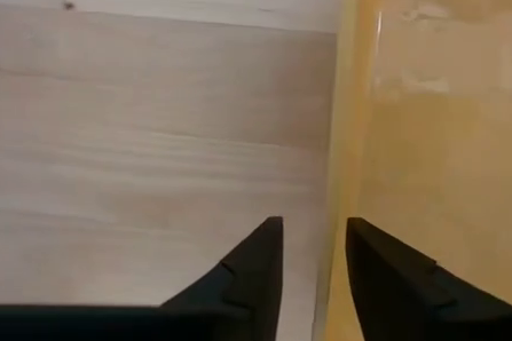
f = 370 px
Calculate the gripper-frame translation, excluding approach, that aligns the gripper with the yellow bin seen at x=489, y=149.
The sideways and vertical offset from the gripper's axis to the yellow bin seen at x=489, y=149 is 7.2 centimetres right and 1.0 centimetres up.

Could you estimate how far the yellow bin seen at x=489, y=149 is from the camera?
The yellow bin seen at x=489, y=149 is at a depth of 14.6 centimetres.

